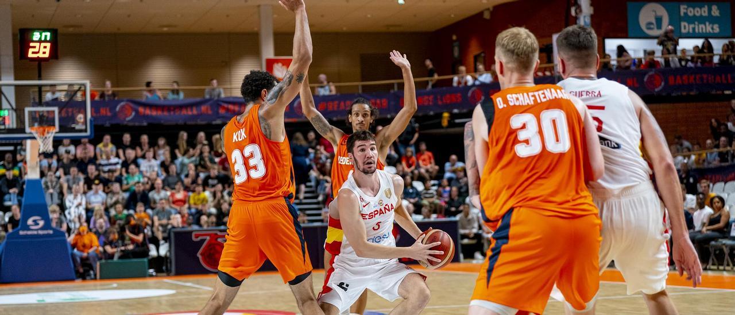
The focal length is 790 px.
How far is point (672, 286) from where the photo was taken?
9750 millimetres

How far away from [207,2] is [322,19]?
16.4 ft

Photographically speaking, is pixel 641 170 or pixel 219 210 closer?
pixel 641 170

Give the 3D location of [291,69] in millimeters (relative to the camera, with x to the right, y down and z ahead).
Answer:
(-488, -566, 5105)

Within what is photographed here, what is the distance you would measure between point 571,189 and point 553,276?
1.23 feet

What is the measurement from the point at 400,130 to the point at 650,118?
290cm

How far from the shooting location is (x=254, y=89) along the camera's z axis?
5402 mm

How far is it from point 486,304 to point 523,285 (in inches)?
6.8

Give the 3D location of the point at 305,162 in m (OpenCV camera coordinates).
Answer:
(-1.58, 0.14, 20.02)

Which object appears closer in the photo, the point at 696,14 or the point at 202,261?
the point at 202,261

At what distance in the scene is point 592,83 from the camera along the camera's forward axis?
3.86m

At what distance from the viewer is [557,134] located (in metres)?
3.34

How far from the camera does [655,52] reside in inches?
953

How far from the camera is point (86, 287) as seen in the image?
12992 mm

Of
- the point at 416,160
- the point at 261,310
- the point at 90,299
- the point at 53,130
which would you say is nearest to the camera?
the point at 261,310

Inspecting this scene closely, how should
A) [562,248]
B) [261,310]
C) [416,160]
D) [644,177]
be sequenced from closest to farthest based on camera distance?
[562,248]
[644,177]
[261,310]
[416,160]

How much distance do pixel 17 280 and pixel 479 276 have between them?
42.6 feet

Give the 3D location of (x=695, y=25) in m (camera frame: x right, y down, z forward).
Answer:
(10.65, -4.30, 25.62)

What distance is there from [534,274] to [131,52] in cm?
2870

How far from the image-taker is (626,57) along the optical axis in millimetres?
21844

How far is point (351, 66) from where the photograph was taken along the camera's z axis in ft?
105

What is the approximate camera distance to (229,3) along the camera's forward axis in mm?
25594

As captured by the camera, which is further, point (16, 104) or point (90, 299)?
point (16, 104)
